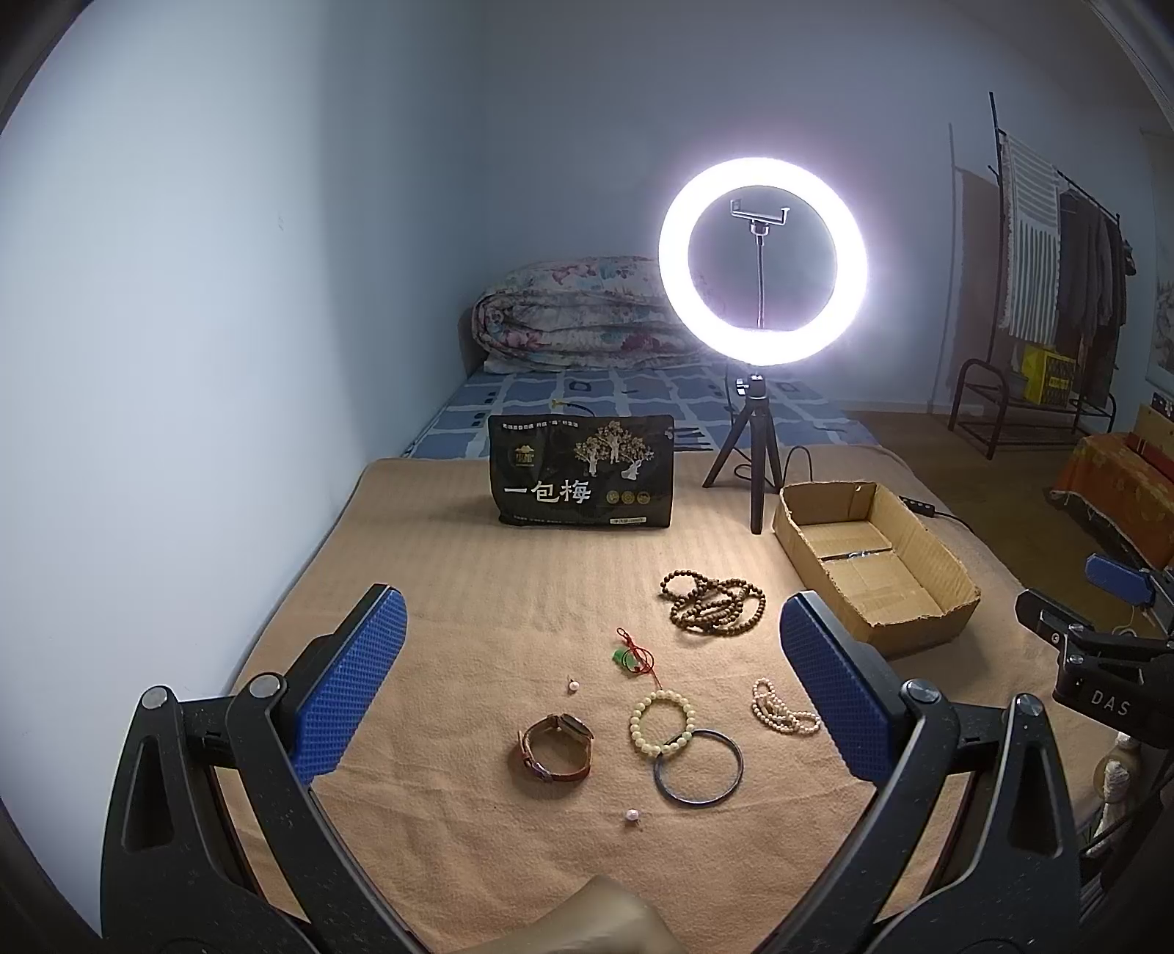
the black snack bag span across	14 cm
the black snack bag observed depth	58 cm
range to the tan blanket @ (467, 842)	23 cm
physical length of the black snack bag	23 cm
